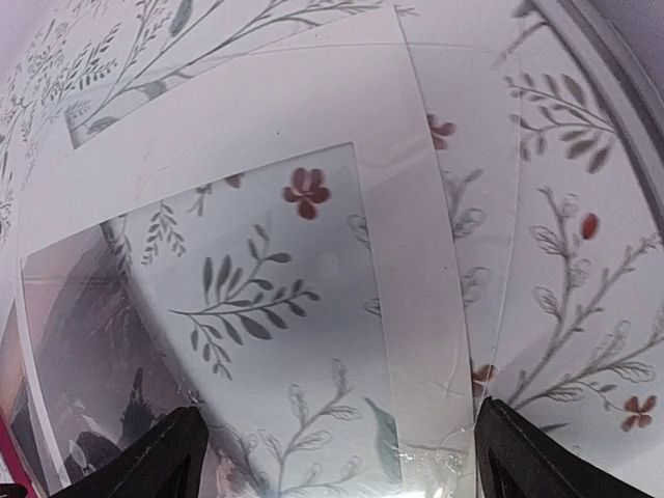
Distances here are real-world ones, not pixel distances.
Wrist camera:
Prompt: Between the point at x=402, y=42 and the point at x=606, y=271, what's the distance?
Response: 9.8 cm

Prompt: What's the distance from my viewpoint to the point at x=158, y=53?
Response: 14.6 cm

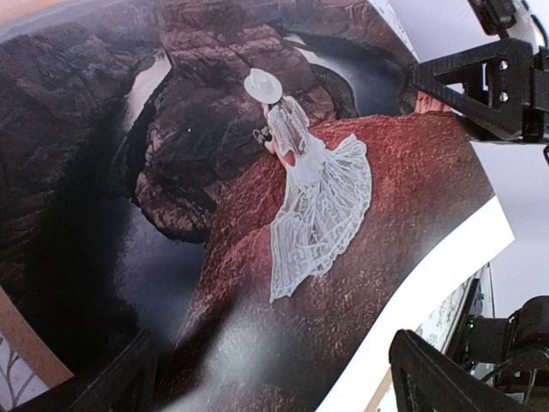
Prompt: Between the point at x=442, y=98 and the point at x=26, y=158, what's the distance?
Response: 22.5 cm

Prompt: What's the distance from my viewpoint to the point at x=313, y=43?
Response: 18.4 cm

